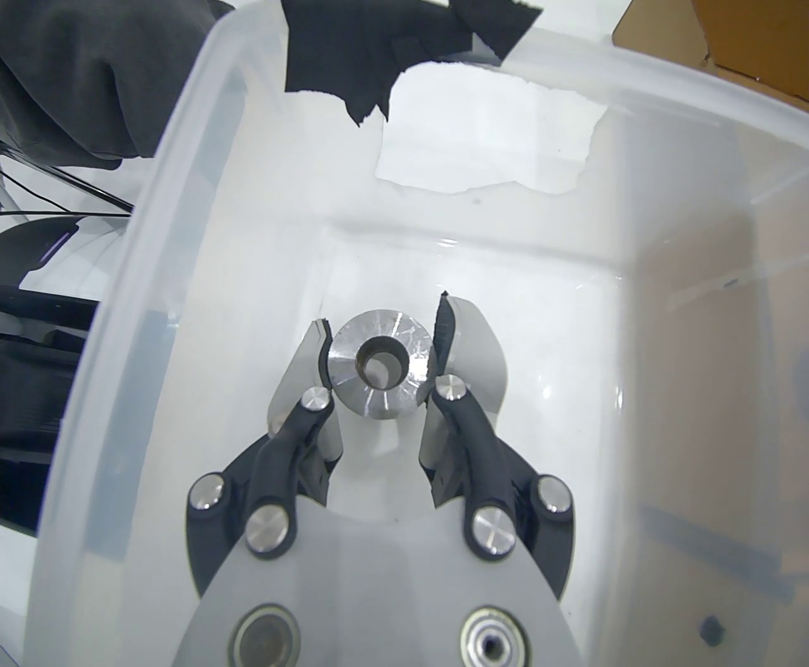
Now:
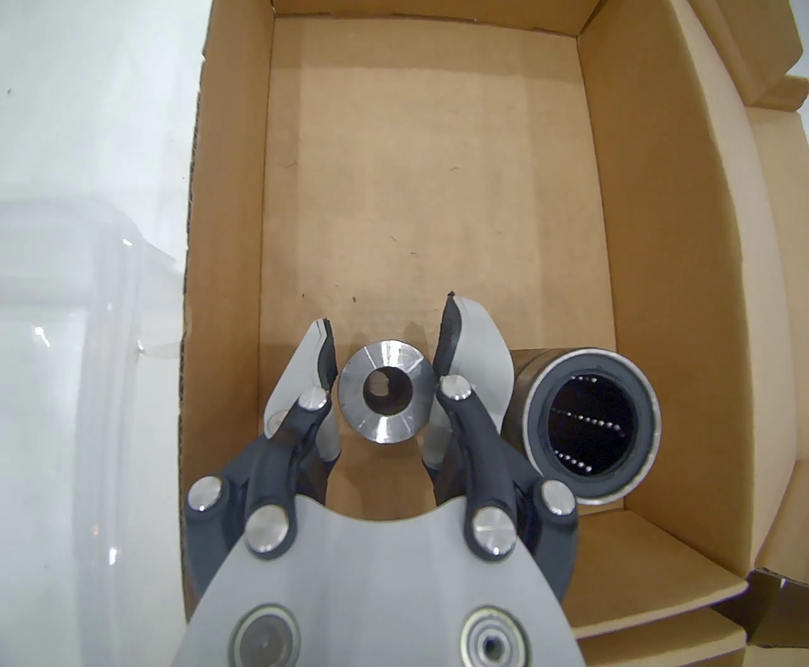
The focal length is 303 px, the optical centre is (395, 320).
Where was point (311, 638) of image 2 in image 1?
on the gripper
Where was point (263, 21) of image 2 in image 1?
[638, 39]
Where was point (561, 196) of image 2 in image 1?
out of view
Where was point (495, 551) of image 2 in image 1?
on the gripper
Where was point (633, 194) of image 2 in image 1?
out of view
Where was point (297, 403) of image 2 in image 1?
on the gripper
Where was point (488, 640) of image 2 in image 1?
on the gripper
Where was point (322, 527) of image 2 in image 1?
on the gripper
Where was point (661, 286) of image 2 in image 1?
out of view
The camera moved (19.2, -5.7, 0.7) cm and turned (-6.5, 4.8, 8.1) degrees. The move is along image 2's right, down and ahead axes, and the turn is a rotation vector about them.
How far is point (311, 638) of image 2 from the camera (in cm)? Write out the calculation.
Same point in image 1: it moves with the camera, so can't triangulate
Estimated depth ≈ 4.3 cm
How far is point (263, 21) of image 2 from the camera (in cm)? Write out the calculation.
Same point in image 1: (638, 39)
Lens distortion: too large to triangulate
Estimated depth ≈ 15.8 cm
